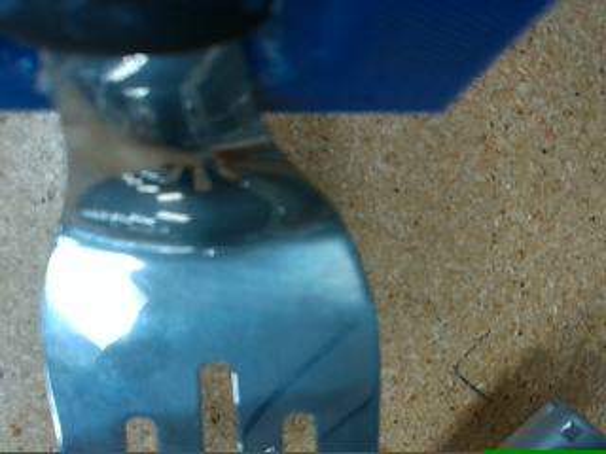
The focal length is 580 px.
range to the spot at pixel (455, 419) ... 0.167 m
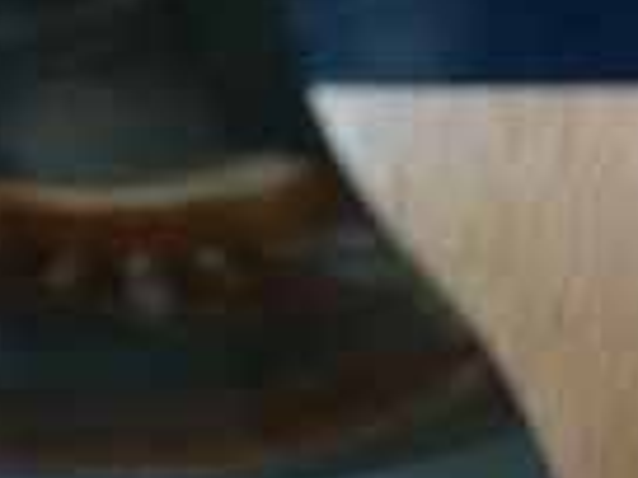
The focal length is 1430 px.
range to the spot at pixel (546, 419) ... 0.212 m
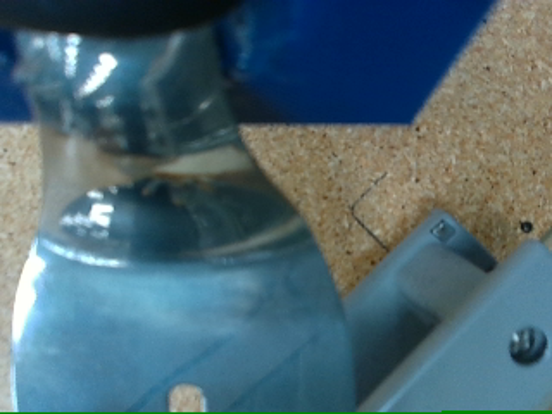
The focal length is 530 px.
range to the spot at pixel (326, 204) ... 0.151 m
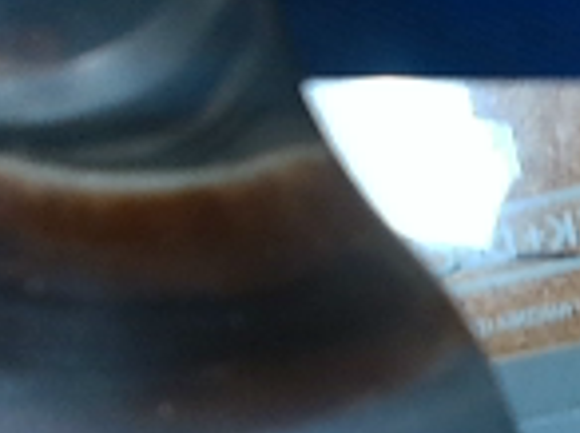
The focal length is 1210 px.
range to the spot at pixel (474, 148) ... 0.235 m
